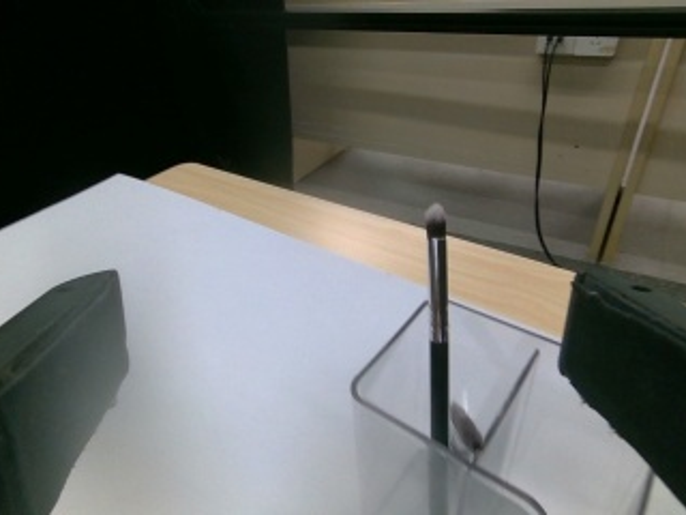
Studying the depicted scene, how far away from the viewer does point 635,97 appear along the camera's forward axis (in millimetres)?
1145

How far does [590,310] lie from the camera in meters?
0.089

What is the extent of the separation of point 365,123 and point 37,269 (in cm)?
127.7

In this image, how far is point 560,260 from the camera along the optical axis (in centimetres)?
150.3

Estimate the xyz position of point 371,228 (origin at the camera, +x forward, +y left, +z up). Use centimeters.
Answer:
(46.2, -2.7, 2.8)

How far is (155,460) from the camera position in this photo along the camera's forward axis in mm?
246

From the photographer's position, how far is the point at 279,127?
4.330ft

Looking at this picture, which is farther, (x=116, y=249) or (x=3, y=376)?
(x=116, y=249)

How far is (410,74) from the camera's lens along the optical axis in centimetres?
137.7

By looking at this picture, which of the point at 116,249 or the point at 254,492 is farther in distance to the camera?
the point at 116,249

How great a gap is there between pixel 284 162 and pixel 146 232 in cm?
98.3

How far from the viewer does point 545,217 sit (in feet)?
5.038

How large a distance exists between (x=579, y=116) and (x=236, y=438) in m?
1.256

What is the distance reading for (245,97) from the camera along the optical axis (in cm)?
116.4

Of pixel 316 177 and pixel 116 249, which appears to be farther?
pixel 316 177

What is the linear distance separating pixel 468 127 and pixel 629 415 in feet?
4.547

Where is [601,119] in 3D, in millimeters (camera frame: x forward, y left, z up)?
(1205, -634, 342)
